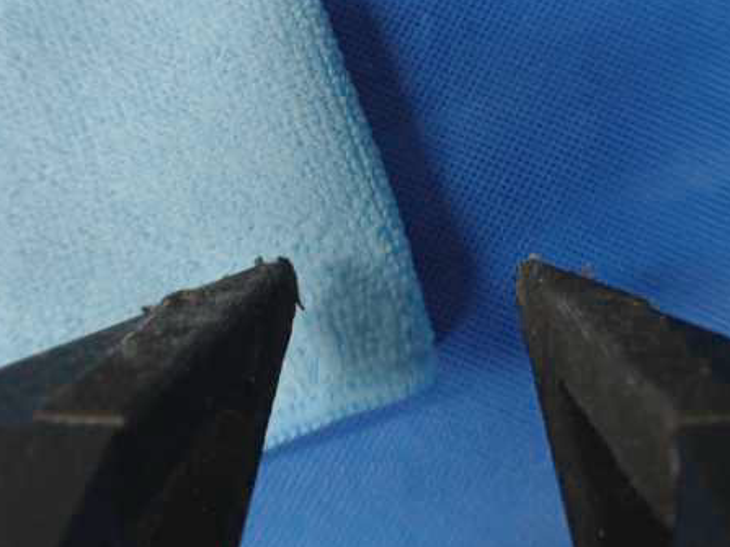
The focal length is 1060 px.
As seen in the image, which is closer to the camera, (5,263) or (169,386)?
(169,386)

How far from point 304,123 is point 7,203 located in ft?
0.17

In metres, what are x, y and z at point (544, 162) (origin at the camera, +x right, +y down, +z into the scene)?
(0.033, -0.021, 0.194)

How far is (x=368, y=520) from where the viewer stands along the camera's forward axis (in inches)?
7.63

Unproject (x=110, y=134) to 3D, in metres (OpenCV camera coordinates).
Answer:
(-0.043, -0.024, 0.181)

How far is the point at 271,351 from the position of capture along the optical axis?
151mm

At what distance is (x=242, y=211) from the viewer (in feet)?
0.58

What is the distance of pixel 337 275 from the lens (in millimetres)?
176

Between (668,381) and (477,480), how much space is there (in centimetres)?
9.6

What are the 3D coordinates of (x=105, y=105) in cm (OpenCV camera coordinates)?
(-4.4, -2.9, 18.2)

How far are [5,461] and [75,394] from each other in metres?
0.01

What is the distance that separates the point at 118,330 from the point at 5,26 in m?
0.09

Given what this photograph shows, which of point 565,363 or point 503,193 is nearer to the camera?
point 565,363

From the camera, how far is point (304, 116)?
17.7 centimetres

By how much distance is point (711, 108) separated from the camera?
190 millimetres

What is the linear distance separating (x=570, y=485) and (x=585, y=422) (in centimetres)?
1.2

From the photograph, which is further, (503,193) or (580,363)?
(503,193)

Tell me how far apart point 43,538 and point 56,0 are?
12.8 centimetres

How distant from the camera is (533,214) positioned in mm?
194

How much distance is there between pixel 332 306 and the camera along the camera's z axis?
176 mm

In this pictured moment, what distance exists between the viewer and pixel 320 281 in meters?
0.18
